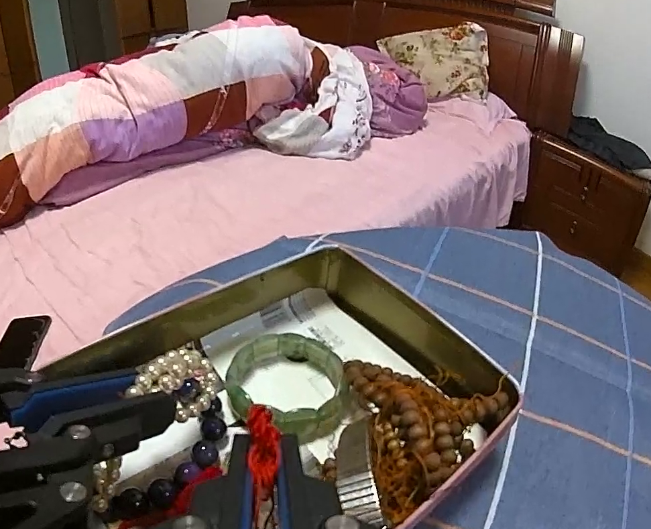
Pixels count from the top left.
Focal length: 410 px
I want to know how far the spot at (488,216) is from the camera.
Approximately 45.5 in.
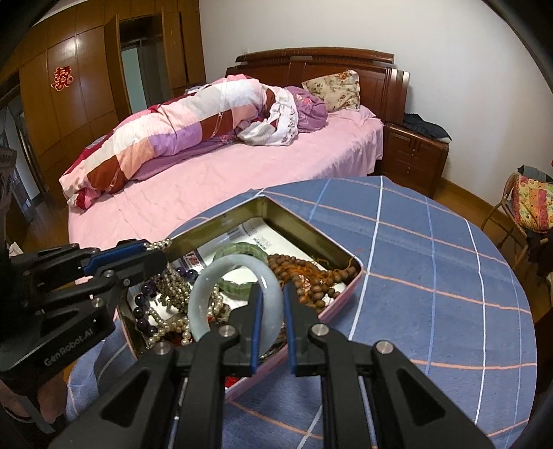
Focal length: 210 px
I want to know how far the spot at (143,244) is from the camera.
Approximately 5.5 in.
